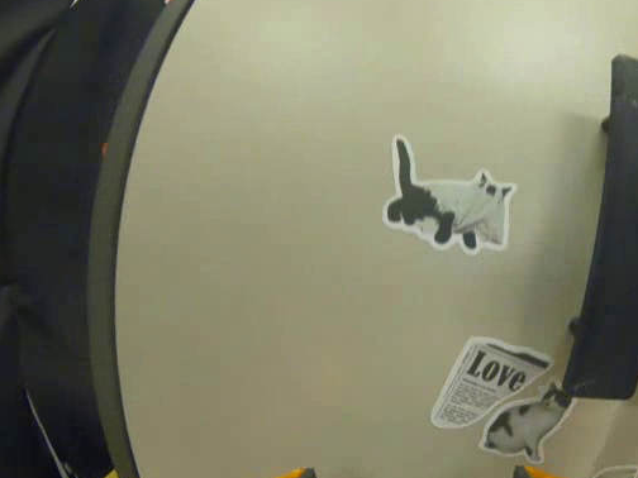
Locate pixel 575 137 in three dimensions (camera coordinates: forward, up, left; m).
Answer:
(0.128, 0.048, -0.094)

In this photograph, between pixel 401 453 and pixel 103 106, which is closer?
pixel 401 453

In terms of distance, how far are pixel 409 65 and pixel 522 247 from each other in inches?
3.57

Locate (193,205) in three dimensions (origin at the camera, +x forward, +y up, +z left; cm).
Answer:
(16.1, 1.6, 5.2)

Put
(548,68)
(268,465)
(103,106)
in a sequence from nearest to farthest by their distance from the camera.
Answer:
(548,68), (268,465), (103,106)

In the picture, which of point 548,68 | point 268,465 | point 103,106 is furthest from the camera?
point 103,106

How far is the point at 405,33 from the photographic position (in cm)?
14.2

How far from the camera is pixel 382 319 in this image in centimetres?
14.6

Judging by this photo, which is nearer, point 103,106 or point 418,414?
point 418,414

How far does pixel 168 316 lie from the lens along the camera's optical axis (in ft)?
0.541

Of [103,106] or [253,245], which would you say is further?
[103,106]

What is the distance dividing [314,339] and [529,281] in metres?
0.086

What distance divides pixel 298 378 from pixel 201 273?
0.061 m

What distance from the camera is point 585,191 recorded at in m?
0.128

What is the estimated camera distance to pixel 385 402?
0.480 feet

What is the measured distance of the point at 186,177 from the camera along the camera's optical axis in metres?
0.161

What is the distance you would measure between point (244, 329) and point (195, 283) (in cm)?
2.9

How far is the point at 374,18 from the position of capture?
0.474 ft

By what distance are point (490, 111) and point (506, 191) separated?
0.036m

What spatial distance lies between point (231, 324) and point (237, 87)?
108 mm

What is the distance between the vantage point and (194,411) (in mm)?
165

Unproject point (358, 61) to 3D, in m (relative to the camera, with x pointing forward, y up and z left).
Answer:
(0.146, 0.080, -0.011)

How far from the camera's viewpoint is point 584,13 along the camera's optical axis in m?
0.124
